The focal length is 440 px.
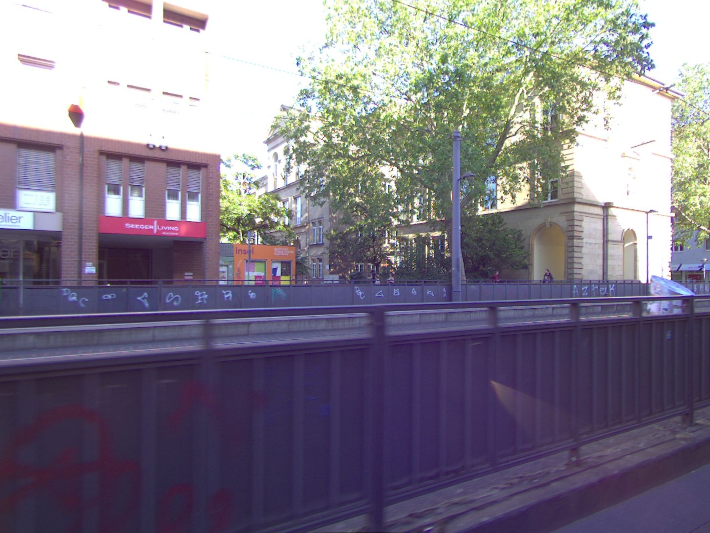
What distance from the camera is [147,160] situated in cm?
1977

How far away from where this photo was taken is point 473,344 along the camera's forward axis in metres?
8.74

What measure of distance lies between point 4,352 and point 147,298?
370 centimetres

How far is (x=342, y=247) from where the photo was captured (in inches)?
1481

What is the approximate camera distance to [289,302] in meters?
13.2

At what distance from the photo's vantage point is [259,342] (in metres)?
8.99

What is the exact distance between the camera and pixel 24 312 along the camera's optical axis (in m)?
10.1

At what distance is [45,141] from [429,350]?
1806cm

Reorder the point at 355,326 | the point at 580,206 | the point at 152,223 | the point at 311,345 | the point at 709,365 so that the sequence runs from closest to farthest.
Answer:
the point at 709,365, the point at 311,345, the point at 355,326, the point at 152,223, the point at 580,206

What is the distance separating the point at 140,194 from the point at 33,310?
14.9 m

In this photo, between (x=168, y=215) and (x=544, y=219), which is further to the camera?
(x=544, y=219)

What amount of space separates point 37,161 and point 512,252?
27875 mm

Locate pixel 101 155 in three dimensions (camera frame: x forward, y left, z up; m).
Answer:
(18.85, 10.75, 4.52)

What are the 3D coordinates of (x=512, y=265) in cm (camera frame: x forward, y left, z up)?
(3125, -1137, 6)

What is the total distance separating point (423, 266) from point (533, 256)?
351 inches

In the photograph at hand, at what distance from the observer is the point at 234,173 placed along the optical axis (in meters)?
31.5

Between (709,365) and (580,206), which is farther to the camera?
(580,206)

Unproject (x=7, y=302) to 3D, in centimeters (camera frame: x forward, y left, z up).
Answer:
(992, 774, -77)

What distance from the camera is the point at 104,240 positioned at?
2553cm

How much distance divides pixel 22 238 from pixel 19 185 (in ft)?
11.2

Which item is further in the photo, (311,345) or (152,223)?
(152,223)

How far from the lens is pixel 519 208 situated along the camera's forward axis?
3254 cm

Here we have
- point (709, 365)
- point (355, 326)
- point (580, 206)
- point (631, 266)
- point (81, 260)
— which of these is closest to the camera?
point (709, 365)
